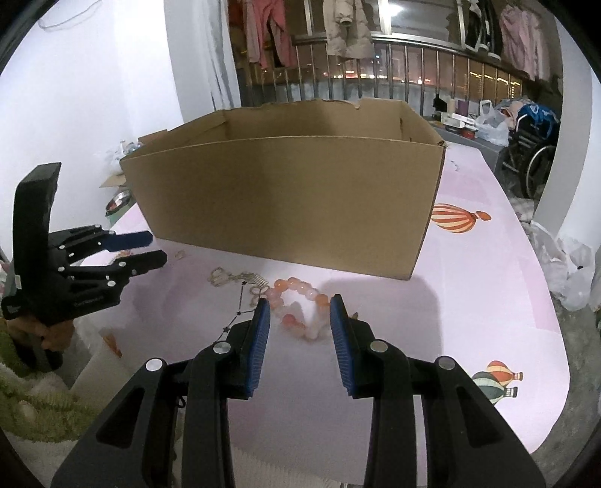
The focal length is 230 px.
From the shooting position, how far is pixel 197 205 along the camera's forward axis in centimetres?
18.8

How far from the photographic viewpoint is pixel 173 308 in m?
0.17

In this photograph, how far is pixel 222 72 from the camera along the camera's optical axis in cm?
106.3

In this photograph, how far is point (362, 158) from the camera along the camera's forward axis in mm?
118

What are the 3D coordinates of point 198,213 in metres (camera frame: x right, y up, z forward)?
(-0.090, 0.033, 0.195)

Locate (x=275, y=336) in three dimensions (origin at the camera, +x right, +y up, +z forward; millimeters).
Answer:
(-15, -61, 151)

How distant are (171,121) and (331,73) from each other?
1.59 metres

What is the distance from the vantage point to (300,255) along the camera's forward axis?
19.3cm

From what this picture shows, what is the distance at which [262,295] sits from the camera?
177mm

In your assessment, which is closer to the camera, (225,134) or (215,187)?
(215,187)

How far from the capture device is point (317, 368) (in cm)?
13.1

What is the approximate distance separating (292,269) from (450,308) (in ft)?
0.44

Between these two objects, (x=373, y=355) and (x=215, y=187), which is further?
(x=215, y=187)

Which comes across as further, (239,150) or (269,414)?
(239,150)

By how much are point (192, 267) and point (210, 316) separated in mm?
65

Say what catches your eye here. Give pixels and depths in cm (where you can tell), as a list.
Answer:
- open cardboard box (285, 195): 15.4 cm
- thin dark star necklace (239, 311)
- pink bead bracelet (300, 287)

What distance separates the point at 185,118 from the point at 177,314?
1.32 m

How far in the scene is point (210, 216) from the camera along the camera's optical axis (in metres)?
0.19
